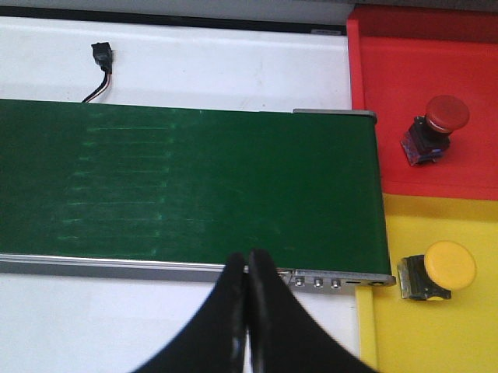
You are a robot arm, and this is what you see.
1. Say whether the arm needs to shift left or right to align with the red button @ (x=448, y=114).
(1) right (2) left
1
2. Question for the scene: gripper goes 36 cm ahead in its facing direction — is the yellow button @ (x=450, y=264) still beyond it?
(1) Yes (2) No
2
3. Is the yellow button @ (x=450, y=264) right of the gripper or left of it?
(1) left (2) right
2
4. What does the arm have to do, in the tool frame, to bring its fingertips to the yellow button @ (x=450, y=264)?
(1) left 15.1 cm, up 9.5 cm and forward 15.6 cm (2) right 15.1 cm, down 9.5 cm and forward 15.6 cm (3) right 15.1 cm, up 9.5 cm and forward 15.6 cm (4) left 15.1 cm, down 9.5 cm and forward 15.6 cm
2
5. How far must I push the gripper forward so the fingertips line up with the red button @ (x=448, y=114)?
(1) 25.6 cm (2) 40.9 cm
1
